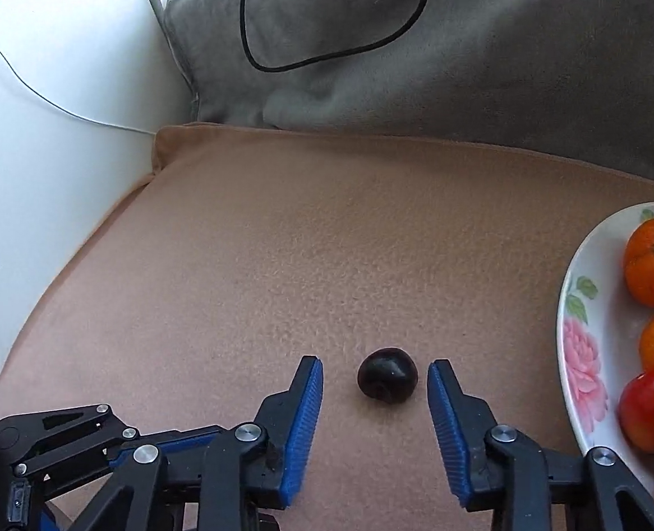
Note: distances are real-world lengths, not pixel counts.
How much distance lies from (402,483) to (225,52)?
0.387 meters

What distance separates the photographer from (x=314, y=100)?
10.85 inches

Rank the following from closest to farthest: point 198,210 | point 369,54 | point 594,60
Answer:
point 594,60 → point 369,54 → point 198,210

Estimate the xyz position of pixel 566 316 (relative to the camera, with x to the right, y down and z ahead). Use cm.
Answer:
(8.9, 1.9, 10.6)

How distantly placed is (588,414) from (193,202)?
13.02 inches

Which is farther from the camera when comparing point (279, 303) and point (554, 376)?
point (279, 303)

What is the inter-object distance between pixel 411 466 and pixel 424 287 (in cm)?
9.0

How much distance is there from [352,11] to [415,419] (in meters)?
0.247

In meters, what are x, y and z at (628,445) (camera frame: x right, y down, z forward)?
(0.107, 0.065, 0.075)

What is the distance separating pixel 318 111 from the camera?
0.275m

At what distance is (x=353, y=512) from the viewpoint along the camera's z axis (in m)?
0.112

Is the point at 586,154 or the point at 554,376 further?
the point at 586,154

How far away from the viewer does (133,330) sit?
0.732 feet

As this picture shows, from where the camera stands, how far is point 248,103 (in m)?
0.346

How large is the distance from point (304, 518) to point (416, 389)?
2.97 inches

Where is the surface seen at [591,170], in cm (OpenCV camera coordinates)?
(17.0, -6.6, 17.1)

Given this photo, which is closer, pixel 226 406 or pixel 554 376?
pixel 554 376

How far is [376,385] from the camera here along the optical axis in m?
0.133

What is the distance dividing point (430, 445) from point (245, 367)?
102 mm

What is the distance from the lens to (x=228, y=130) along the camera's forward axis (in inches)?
13.96

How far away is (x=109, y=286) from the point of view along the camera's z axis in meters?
0.272

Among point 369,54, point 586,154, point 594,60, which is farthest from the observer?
point 369,54

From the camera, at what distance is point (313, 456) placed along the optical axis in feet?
0.437
